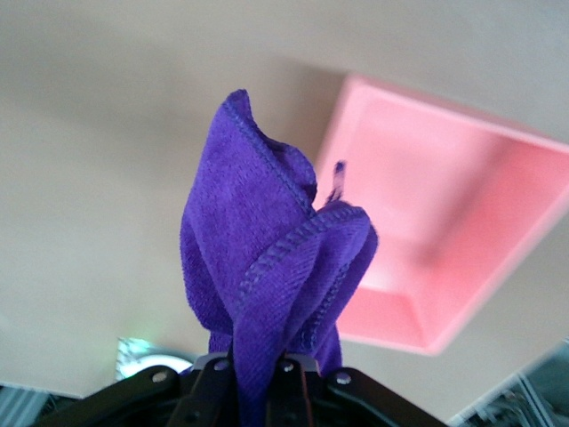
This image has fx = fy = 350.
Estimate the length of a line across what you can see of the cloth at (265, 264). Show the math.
True span ≈ 7.8 cm
Edges: (180, 239), (353, 291)
Span in the image = √((353 − 180)² + (291 − 239)²) = 181 px
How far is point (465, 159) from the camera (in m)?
0.428
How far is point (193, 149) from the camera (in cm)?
42.8
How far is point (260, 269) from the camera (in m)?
0.115
